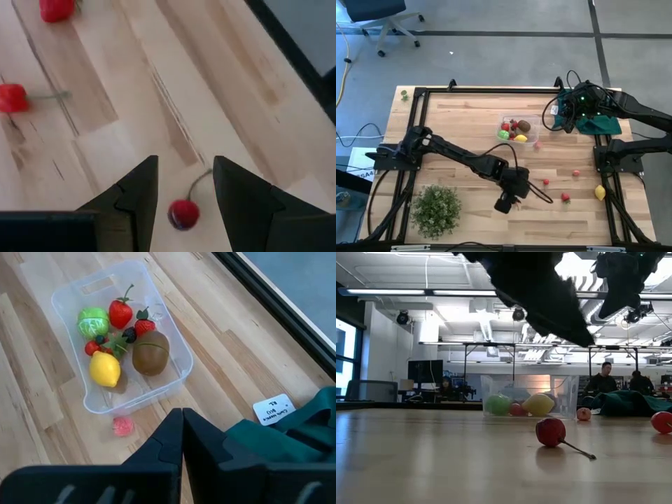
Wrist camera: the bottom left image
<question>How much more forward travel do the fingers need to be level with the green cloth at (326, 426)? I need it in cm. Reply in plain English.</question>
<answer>Along where the gripper points, the separation between its tips and the green cloth at (326, 426) is 17.5 cm.</answer>
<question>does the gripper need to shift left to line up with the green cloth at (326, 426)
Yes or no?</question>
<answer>no</answer>
